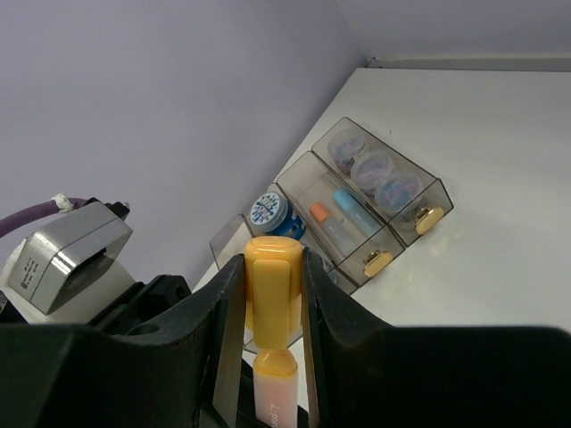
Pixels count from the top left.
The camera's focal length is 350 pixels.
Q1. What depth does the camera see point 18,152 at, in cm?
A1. 46.7 cm

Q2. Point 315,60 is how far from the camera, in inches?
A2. 27.0 in

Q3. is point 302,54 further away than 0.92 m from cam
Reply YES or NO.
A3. NO

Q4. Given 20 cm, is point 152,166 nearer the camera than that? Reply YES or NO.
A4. NO

